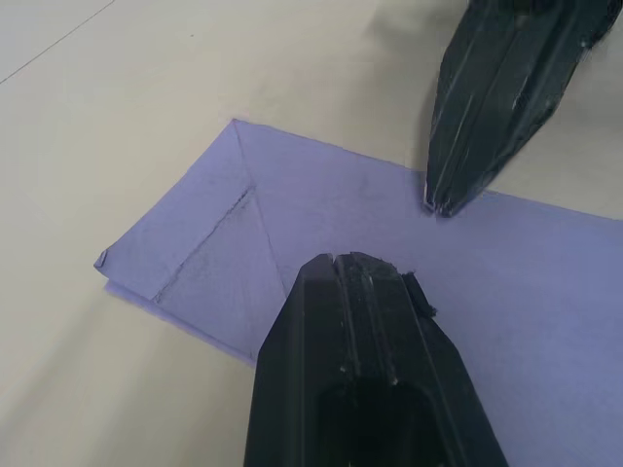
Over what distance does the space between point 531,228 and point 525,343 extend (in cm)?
3.4

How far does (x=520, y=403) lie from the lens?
0.272ft

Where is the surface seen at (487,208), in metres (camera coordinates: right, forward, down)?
(0.051, 0.111, -0.007)

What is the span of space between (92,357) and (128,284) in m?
0.022

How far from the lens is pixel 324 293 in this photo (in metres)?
0.070

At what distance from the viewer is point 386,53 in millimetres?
165

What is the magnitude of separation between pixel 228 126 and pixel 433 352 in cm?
12.3

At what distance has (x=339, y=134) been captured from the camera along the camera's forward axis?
0.456 feet

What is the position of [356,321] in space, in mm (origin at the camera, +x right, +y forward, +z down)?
(7, 63, 15)

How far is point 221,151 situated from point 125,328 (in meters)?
0.071

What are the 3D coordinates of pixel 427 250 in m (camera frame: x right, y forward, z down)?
(0.032, 0.107, 0.005)

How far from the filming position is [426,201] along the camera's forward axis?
11.3 centimetres

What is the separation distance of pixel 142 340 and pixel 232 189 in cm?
5.5

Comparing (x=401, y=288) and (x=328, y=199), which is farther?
(x=328, y=199)

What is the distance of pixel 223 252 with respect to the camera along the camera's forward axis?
11.4cm

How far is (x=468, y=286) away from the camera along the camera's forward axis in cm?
10.0

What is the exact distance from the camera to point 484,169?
0.101 meters

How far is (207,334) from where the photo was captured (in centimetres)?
10.3

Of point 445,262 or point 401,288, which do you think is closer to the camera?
point 401,288

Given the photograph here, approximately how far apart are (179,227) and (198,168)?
29 mm

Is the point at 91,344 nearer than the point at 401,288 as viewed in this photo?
No
